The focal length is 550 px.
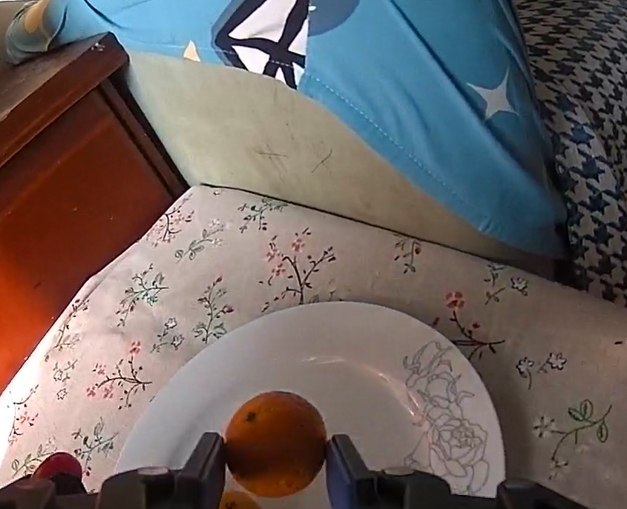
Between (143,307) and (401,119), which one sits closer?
(401,119)

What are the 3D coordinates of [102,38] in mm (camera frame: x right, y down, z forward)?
(-162, -175, 392)

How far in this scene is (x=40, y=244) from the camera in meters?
0.41

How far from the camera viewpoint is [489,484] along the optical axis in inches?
7.62

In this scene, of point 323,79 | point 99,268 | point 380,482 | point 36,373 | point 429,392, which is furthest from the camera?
point 99,268

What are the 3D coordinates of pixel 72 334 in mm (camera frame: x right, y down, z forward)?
(-189, 60, 403)

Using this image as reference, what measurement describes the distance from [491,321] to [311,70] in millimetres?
152

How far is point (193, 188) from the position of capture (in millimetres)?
472

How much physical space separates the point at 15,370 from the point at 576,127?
46.0 centimetres

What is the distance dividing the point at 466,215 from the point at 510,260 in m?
0.04

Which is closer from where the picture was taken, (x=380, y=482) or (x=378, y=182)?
(x=380, y=482)

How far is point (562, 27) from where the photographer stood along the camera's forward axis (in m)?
0.36

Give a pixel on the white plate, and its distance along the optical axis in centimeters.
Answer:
(459, 413), 22.3 centimeters

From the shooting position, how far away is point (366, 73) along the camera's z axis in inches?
9.71

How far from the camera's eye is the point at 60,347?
39.7 centimetres

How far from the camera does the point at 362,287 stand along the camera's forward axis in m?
0.31

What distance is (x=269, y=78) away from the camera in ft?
0.99

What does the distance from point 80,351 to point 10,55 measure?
462 millimetres
